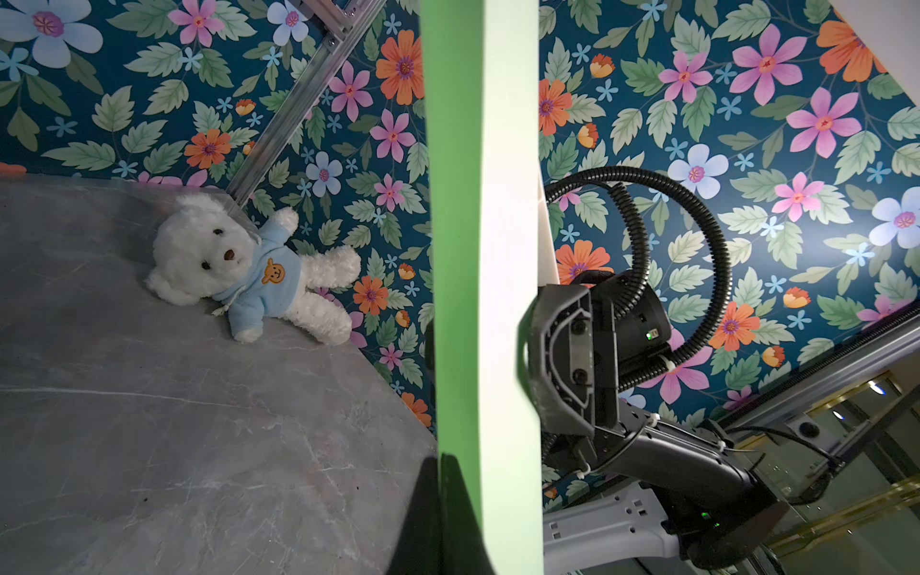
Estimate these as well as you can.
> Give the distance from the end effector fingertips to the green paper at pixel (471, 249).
Close to 6.2 cm.
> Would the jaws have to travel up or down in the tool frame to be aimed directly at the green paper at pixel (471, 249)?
The gripper should go up.
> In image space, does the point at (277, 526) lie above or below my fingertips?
The point at (277, 526) appears below the fingertips in the image.
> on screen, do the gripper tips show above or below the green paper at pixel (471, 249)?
The gripper tips appear below the green paper at pixel (471, 249) in the 2D image.
